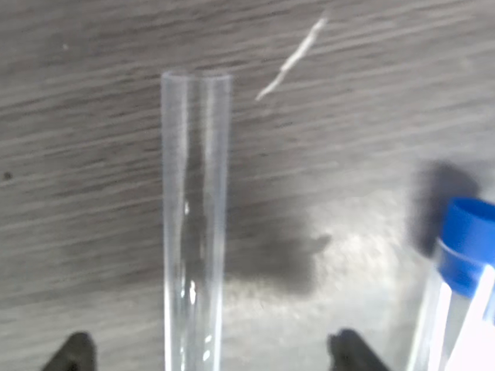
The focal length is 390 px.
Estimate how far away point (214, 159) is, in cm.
9.8
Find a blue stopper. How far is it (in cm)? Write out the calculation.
Pixel: (482, 231)
Endpoints: (460, 295), (491, 204)
Span in pixels = sqrt((491 - 460)^2 + (295 - 204)^2) = 96 px
Actual span ≈ 2.2 cm
Distance from the camera = focal length * actual span / span in pixels = 390 * 2.2 / 96 = 8.9 cm
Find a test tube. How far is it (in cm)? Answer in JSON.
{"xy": [192, 95], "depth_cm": 9.4}
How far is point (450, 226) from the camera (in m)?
0.098
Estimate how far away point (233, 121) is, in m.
0.096
